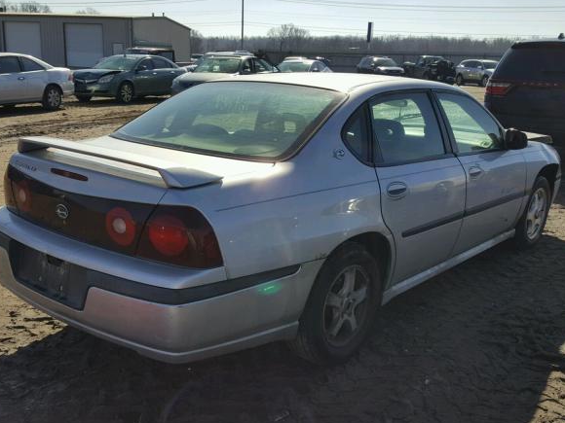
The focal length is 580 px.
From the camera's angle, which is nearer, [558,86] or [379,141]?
[379,141]

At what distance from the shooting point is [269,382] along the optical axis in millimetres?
3085

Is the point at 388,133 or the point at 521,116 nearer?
the point at 388,133

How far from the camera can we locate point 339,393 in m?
3.02

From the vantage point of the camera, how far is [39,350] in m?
3.32

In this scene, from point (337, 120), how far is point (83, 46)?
40.9 meters

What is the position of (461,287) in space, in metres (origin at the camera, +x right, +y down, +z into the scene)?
(1.37, 0.58, 4.49)

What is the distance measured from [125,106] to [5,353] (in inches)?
601

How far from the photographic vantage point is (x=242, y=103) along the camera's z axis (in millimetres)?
3606

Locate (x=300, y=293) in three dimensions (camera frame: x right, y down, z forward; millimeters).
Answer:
(88, 398, 2842)

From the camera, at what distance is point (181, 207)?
96.8 inches

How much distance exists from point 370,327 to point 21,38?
43576 mm

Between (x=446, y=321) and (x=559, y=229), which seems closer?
(x=446, y=321)

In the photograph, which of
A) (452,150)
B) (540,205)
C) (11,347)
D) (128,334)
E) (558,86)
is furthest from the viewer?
(558,86)

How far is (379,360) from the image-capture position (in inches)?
133

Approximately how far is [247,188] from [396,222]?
1.09 m

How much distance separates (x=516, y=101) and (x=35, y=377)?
296 inches

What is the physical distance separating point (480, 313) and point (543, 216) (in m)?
1.92

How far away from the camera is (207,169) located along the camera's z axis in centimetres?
279

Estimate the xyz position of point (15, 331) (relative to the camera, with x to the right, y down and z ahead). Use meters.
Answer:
(-1.61, 0.72, 3.52)

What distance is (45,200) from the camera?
291 cm

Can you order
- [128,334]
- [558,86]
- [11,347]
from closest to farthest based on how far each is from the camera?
[128,334] → [11,347] → [558,86]

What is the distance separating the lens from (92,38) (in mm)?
39781
